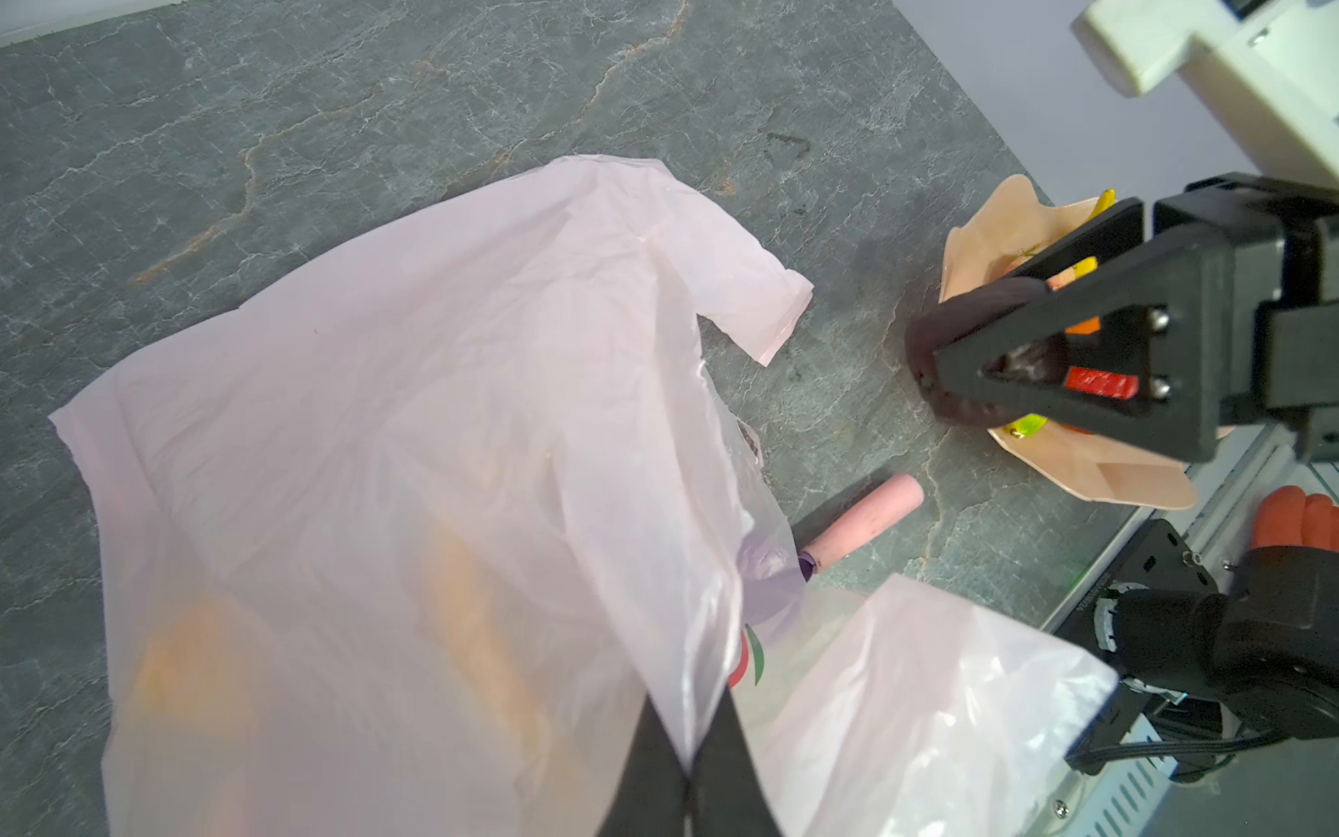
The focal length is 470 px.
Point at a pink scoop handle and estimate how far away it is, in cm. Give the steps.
Position in the image: (899, 495)
Edges: (813, 558), (917, 482)
Apparent size = sqrt((917 - 813)^2 + (558 - 482)^2) = 129 px
True size ≈ 9.1 cm
Depth = focal length * true size / apparent size = 470 * 9.1 / 129 = 33.2 cm
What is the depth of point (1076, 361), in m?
0.157
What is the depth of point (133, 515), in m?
0.248
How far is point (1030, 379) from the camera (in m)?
0.161
